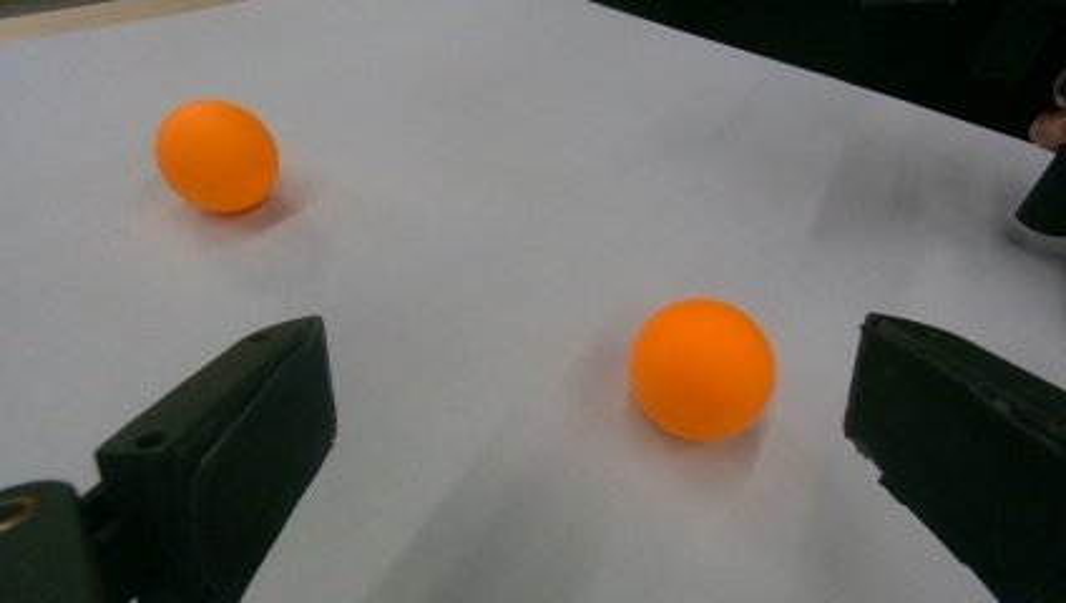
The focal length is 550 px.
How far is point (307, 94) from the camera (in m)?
0.286
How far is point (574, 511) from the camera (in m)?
0.143
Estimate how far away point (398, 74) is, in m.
0.314
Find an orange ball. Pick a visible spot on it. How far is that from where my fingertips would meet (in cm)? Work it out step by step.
Where the fingertips would meet: at (580, 337), depth ≈ 11.4 cm
Orange ball: at (700, 358), depth ≈ 14.1 cm
Ahead = object depth - fingertip depth = 14.1 - 11.4 = 2.7 cm
Right of the fingertips ≈ 3.3 cm
Down from the fingertips ≈ 0.7 cm
Total distance = √(ahead² + right² + down²) = √(2.7² + 3.3² + 0.7²) = 4.3 cm
